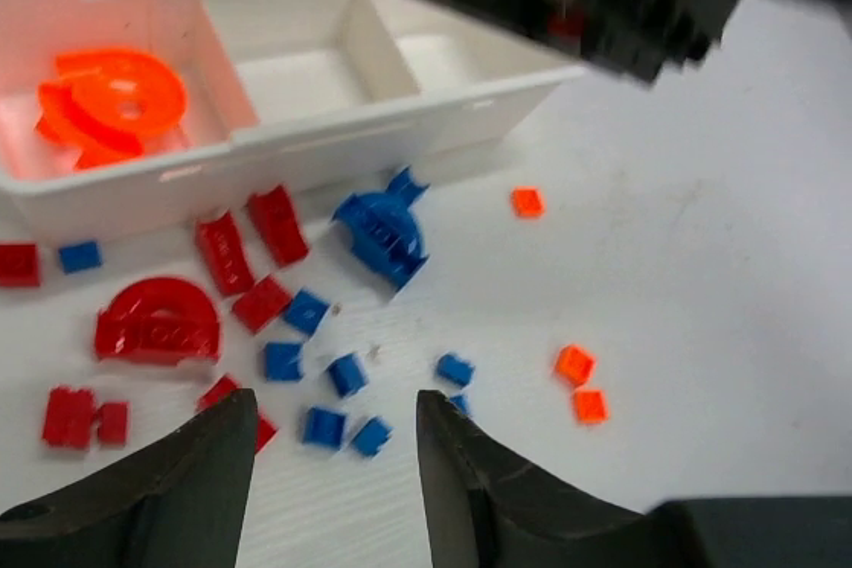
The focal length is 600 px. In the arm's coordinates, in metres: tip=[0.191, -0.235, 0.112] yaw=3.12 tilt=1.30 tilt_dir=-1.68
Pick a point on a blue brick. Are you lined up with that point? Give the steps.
Blue brick: pixel (305, 314)
Where the gripper would land, going straight down: (274, 475)
Offset right in the picture ≈ 0.008 m
Offset up in the picture ≈ 0.071 m
Picture right, in the arm's axes = (cos(yaw), sin(yaw)) = (cos(3.12), sin(3.12)) = (-1.000, 0.022)
Picture up, in the arm's axes = (-sin(yaw), cos(yaw)) = (-0.022, -1.000)
Move = offset right × picture right + offset up × picture up = 0.008 × (-1.000, 0.022) + 0.071 × (-0.022, -1.000) = (-0.010, -0.071) m
New position = tip + move = (0.191, -0.235) + (-0.010, -0.071) = (0.181, -0.306) m
Distance to move = √((-0.010)² + (-0.071)²) = 0.072 m
Lined up (within 0.02 m)? 0.072 ≥ 0.02, so no
